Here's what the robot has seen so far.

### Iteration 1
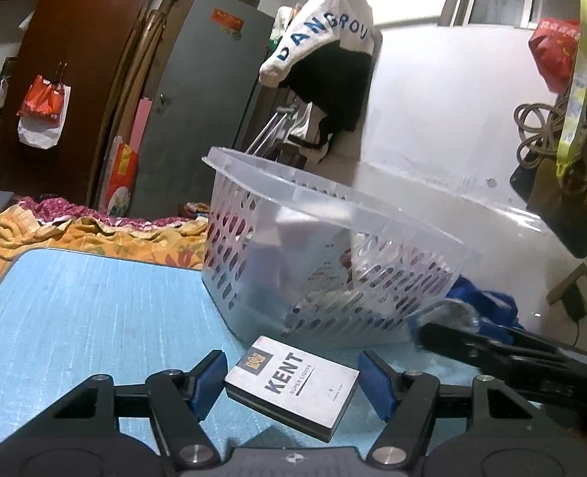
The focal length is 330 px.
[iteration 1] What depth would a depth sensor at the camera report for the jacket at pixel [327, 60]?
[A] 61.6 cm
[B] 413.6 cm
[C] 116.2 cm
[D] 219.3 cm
C
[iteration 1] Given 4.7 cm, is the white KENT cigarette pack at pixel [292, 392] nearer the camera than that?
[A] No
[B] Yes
A

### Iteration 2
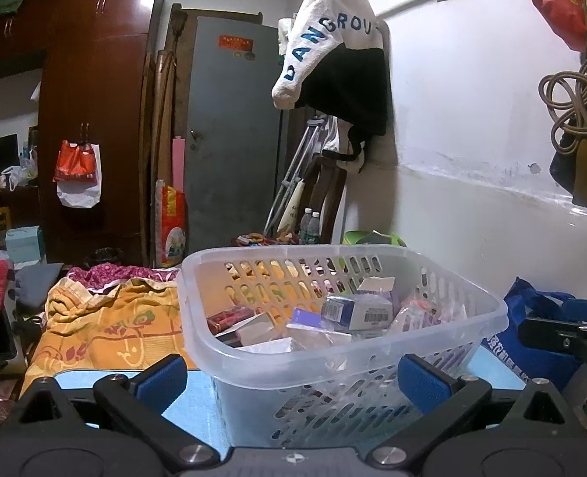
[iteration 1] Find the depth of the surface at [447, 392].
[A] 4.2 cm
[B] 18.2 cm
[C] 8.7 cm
C
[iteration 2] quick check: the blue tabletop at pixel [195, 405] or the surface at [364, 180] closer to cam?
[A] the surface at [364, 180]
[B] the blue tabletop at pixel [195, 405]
B
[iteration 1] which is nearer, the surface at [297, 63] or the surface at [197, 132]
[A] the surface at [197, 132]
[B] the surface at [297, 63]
B
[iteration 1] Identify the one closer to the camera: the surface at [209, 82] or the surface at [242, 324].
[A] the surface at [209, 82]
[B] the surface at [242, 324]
B
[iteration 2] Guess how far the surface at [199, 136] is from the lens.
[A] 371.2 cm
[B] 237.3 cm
B
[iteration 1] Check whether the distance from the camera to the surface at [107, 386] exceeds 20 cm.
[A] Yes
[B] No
B
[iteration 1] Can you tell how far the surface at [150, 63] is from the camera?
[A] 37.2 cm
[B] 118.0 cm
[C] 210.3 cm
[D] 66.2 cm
C
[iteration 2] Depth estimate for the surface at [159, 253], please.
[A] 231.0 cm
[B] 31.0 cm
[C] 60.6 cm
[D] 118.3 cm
A
